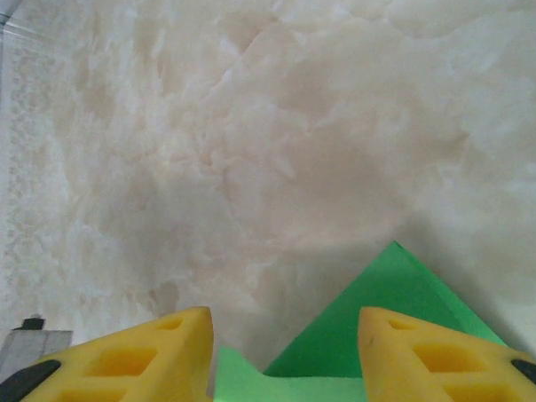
measured fingertip distance to the green paper near (x=395, y=282):
2.8 in
